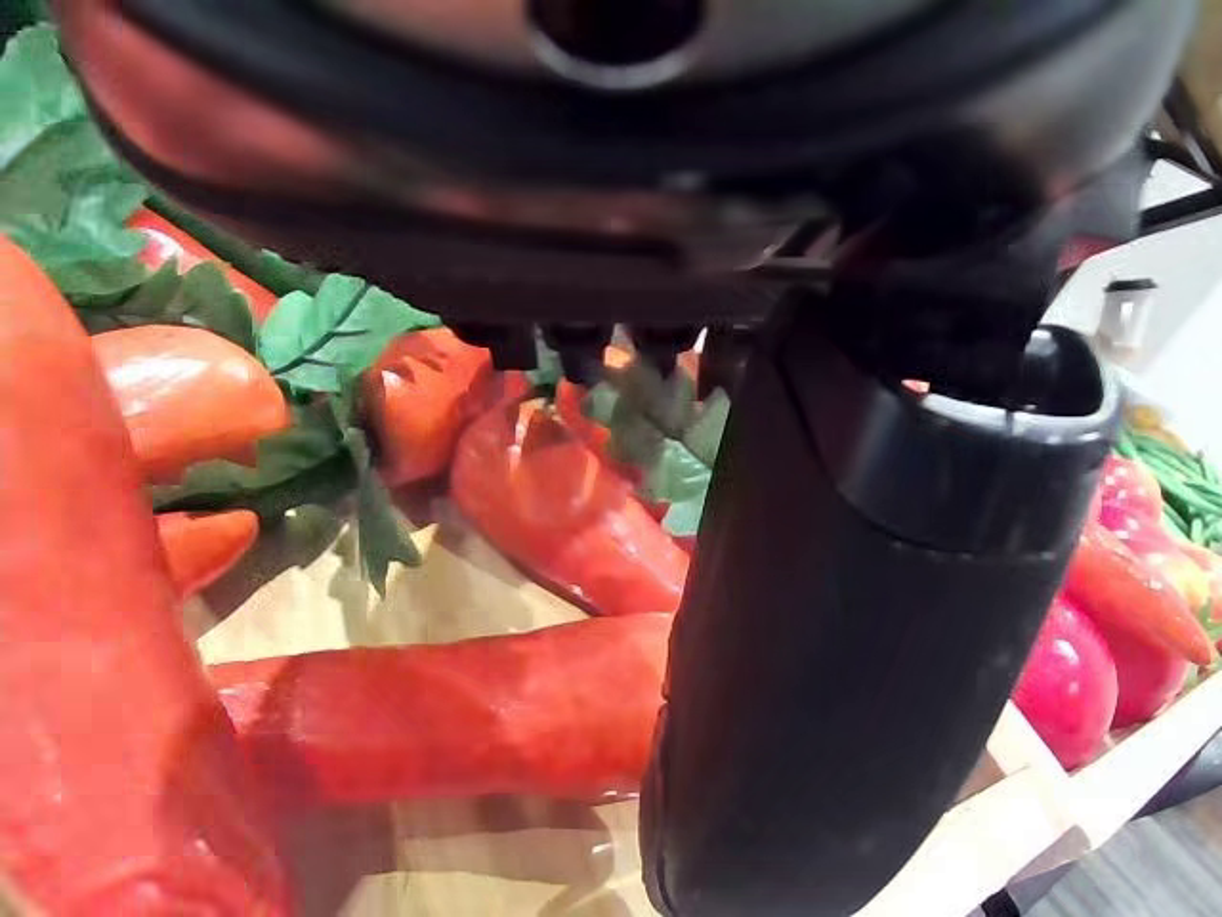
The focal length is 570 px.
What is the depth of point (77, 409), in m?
0.077
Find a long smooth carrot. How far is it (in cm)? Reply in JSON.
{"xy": [461, 717], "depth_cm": 10.6}
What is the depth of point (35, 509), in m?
0.070
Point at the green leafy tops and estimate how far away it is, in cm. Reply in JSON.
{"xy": [335, 335], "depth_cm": 15.8}
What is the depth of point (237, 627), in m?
0.134
